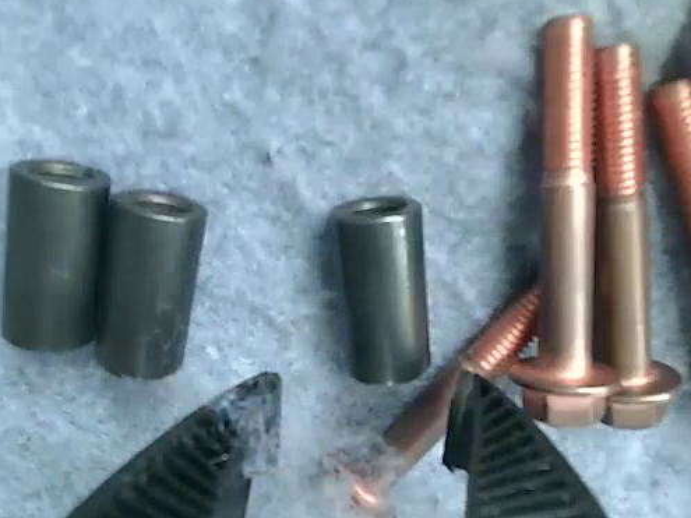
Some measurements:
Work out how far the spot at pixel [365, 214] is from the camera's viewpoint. The depth is 117 mm.
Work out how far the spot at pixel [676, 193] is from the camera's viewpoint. The depth is 129 mm.
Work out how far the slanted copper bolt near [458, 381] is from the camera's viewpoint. The depth is 126 mm.
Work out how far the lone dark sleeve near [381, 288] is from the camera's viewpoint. The depth is 118 mm.
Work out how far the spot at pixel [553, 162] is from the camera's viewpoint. The depth is 118 mm.
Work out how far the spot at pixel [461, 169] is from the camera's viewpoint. The depth is 127 mm.
